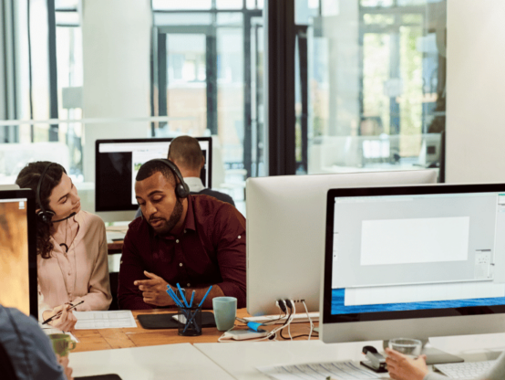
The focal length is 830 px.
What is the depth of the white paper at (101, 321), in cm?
246.3
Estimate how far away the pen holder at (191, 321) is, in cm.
228.7
